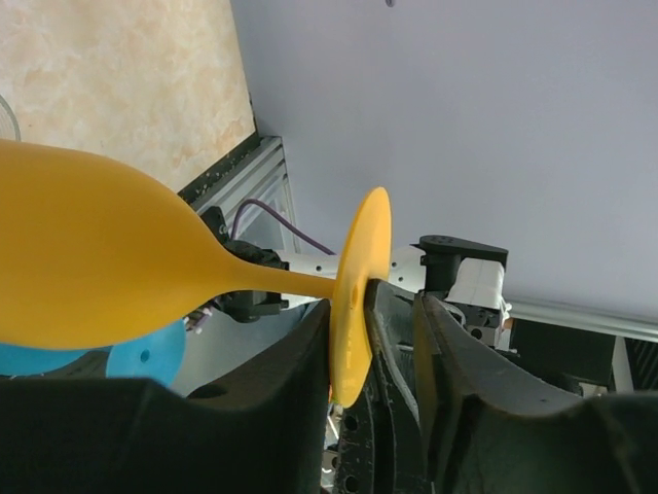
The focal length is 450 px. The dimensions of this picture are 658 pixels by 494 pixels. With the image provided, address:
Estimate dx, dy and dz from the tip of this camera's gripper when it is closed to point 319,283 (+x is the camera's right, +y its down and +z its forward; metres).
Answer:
(-0.020, -0.007, 0.010)

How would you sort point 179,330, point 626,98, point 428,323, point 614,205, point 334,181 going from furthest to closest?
1. point 334,181
2. point 614,205
3. point 626,98
4. point 179,330
5. point 428,323

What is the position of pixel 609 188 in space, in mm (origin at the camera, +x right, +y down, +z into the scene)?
(433, -90, 640)

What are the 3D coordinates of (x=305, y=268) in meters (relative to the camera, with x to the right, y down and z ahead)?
(-0.027, 0.026, 0.549)

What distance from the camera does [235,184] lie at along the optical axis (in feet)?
2.319

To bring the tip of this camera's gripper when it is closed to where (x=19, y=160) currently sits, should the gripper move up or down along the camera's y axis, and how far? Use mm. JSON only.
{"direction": "up", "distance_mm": 50}

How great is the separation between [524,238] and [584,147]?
187mm

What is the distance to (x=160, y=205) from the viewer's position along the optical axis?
0.563ft

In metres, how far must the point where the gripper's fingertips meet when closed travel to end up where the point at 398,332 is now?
0.042

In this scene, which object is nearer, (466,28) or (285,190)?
(466,28)

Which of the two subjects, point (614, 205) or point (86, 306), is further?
point (614, 205)

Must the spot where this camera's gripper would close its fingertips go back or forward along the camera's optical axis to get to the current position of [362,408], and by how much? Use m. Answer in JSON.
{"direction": "forward", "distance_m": 0.057}

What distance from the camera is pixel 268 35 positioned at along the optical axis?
2.297ft

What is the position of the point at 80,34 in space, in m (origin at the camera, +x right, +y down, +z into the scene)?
(-0.228, -0.197, 0.436)

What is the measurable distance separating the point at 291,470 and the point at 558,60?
0.659 metres

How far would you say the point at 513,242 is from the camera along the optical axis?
76.0 cm

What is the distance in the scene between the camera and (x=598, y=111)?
584 millimetres

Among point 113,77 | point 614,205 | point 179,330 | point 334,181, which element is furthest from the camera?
point 334,181

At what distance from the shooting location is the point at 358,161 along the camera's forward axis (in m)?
0.785

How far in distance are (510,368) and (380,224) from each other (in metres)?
0.086

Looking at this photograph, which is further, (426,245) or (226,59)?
(226,59)

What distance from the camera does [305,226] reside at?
924mm

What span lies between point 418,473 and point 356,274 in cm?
11.8

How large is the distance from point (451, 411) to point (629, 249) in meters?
0.776

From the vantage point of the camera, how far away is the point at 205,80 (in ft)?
1.989

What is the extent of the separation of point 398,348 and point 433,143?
22.98 inches

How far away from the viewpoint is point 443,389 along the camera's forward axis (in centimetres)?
8.2
